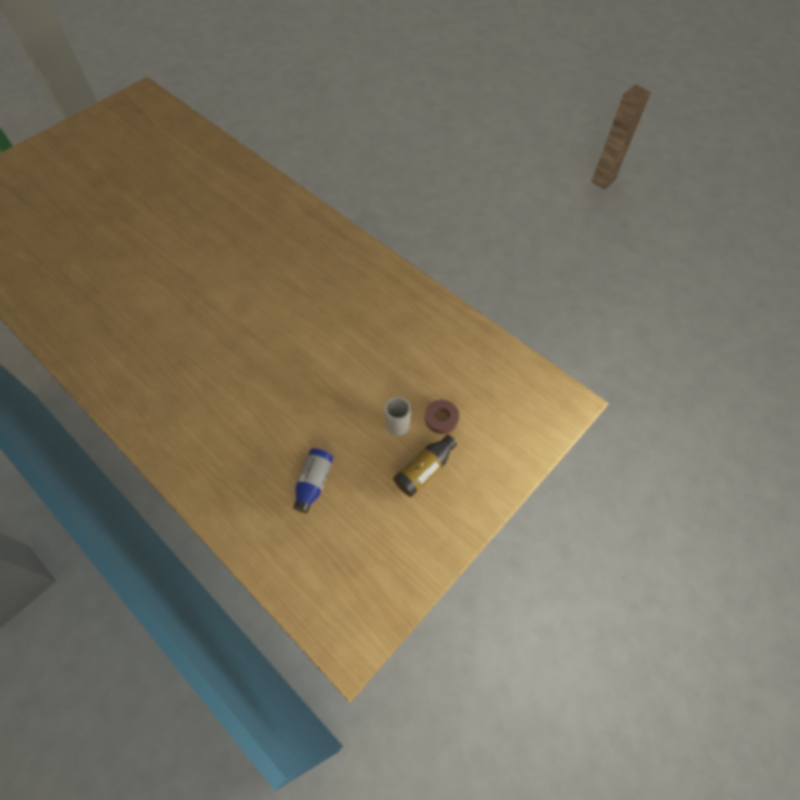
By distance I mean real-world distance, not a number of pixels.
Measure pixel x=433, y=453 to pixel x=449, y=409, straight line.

122 millimetres

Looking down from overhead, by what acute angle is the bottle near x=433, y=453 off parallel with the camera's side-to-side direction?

45 degrees

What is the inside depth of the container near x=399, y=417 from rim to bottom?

69 millimetres

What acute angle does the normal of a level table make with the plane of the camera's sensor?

61 degrees

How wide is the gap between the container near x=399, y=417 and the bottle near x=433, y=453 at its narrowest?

57 millimetres

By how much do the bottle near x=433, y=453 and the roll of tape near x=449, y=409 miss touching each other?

15 millimetres

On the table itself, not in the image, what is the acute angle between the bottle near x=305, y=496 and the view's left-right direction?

74 degrees

